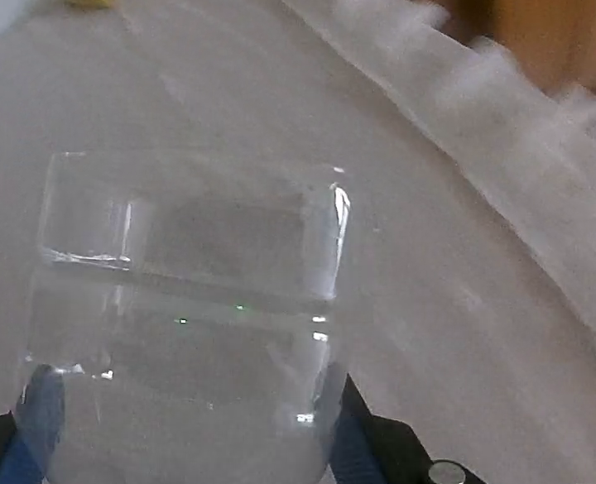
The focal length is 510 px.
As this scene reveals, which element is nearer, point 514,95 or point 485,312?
point 485,312

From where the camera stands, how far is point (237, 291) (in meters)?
0.094

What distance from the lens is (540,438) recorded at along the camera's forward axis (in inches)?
7.22

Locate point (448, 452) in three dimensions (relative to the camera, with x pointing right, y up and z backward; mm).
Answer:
(63, -81, -185)

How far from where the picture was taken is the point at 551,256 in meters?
0.225

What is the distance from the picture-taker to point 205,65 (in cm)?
31.8

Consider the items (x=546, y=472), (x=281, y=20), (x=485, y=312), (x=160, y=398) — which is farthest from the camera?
(x=281, y=20)

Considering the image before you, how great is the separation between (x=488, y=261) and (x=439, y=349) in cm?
5.0

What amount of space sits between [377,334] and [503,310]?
59 millimetres

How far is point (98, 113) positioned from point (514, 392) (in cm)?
28.1

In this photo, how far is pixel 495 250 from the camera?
0.759 ft

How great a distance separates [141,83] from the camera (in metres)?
0.313

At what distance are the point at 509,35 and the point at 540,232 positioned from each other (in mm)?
332

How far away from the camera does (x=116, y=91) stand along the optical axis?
12.20 inches

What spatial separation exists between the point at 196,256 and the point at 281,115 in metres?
0.207

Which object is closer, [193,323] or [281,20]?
[193,323]

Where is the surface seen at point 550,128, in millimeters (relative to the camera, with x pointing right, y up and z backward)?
(145, 62, -258)

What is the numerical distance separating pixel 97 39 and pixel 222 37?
0.100 meters

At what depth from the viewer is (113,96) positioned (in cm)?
30.8

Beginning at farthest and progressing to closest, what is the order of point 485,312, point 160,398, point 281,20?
point 281,20, point 485,312, point 160,398

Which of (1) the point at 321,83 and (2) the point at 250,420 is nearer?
(2) the point at 250,420

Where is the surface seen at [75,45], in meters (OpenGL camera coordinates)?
(-0.164, 0.154, -0.344)

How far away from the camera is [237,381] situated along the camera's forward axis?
0.092 m
